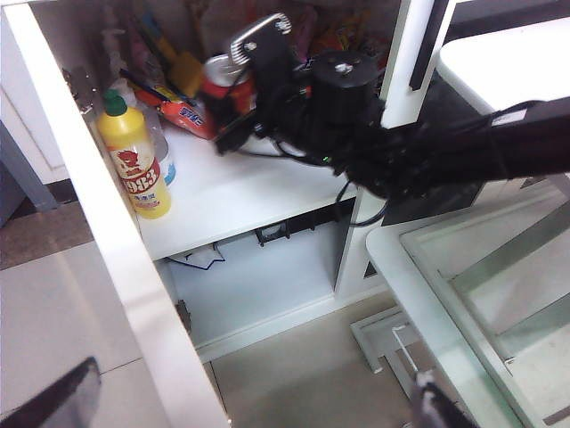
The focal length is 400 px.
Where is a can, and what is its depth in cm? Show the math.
Location: (220, 73)
Edges: (204, 66), (254, 96)
Apparent size = sqrt((254 - 204)**2 + (96 - 66)**2) = 58 px
Actual size ~ 6.5 cm
Depth = focal length * actual size / apparent size = 400 * 6.5 / 58 = 44.8 cm
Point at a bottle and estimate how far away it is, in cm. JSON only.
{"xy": [121, 127], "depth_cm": 54.4}
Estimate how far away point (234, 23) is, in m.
0.888
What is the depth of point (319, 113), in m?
0.389
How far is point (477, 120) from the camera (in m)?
0.355
